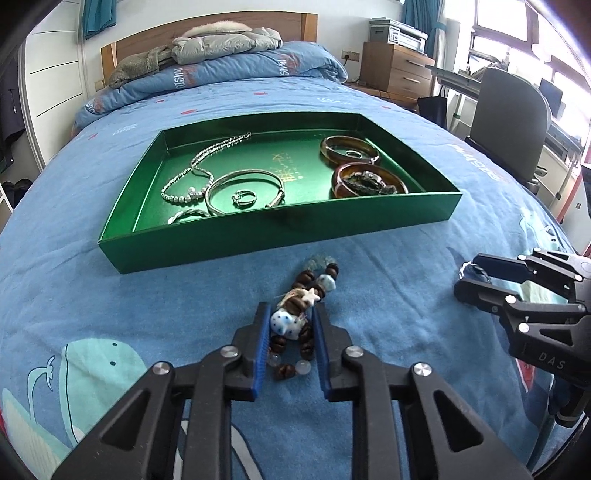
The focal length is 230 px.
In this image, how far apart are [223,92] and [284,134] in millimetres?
522

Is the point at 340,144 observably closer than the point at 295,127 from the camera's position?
Yes

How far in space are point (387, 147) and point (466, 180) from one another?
14.6 cm

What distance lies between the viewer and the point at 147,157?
197mm

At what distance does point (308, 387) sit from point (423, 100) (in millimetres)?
1953

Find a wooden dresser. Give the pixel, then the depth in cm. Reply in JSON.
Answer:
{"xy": [397, 72], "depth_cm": 116.5}

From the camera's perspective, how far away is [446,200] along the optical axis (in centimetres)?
16.5

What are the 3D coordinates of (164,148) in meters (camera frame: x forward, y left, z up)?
(0.255, 0.176, 0.138)

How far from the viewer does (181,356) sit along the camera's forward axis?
0.106m

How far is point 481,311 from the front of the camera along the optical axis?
0.122 metres

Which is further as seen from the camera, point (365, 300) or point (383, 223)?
point (383, 223)

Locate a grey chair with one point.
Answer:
(510, 111)

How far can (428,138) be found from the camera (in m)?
0.378

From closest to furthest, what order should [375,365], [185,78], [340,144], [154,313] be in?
[375,365]
[154,313]
[340,144]
[185,78]

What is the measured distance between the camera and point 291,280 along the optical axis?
0.461 ft

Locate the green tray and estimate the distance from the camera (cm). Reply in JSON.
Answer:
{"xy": [280, 236], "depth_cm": 14.9}

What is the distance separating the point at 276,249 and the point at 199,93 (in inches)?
31.64

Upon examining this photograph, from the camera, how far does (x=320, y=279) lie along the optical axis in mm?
128

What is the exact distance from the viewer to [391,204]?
0.496ft

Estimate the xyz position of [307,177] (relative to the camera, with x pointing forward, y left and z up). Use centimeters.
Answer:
(21.5, -1.5, 7.1)
